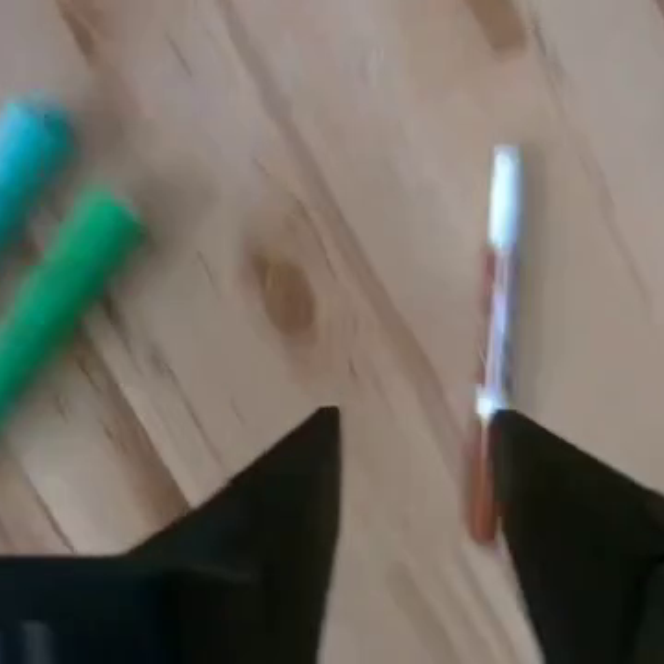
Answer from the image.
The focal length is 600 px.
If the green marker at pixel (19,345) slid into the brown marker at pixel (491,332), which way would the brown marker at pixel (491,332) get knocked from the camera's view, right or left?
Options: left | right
right
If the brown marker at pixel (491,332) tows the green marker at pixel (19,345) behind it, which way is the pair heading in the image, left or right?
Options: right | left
right
